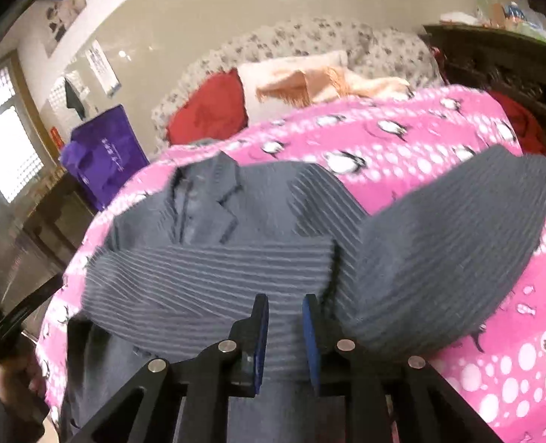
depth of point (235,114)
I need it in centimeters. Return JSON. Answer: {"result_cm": 78.8}
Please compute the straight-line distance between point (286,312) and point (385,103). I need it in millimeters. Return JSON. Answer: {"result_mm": 432}
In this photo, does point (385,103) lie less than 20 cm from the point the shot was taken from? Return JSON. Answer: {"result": false}
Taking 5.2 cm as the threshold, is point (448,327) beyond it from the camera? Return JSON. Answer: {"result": true}
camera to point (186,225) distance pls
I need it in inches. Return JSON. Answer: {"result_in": 12.6}
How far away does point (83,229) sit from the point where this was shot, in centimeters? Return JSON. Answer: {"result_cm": 190.7}
